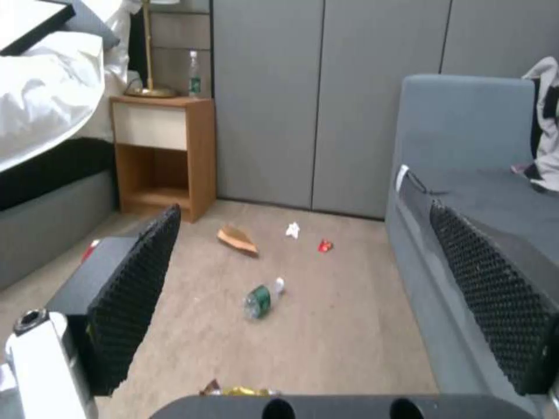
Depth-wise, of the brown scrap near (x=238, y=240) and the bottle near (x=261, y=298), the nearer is the bottle.
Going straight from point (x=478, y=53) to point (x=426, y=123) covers 0.35 metres.
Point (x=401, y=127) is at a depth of 1.28 metres.
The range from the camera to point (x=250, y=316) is 0.85 metres.
